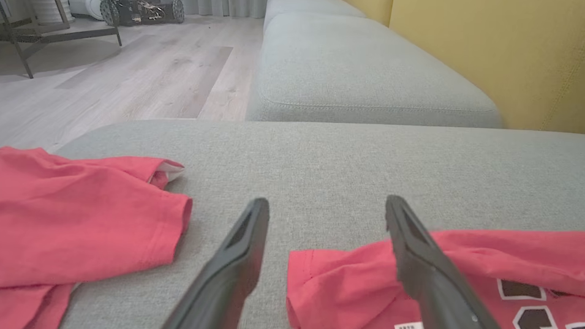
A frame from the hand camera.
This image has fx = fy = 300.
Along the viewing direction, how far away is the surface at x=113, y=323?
It's about 0.185 meters away.

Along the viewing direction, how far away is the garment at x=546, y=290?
It's about 0.180 meters away.

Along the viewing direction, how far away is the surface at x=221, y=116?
It's about 1.304 meters away.

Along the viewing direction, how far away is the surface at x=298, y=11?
It's about 1.479 meters away.

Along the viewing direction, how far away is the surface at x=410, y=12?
It's about 1.212 meters away.

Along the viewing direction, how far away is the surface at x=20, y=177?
It's about 0.242 meters away.

